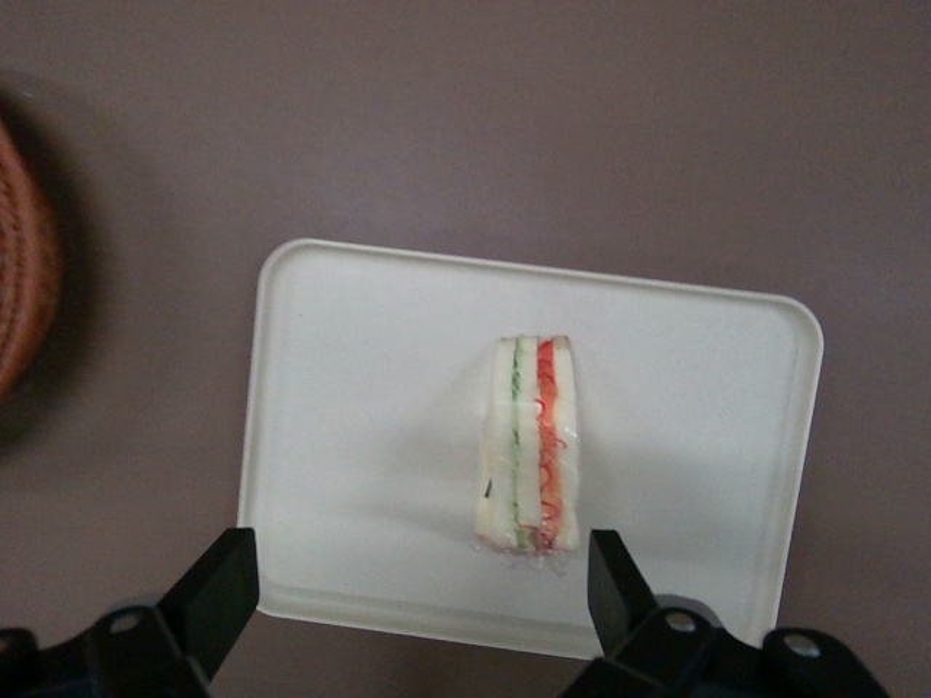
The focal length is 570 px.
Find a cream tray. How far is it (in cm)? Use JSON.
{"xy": [364, 436], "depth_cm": 39.0}
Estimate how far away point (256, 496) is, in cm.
39.5
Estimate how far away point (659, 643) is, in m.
0.098
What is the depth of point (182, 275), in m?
0.389
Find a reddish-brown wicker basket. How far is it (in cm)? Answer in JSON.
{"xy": [19, 277], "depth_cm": 34.0}
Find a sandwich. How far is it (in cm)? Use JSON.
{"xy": [530, 445], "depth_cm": 35.4}
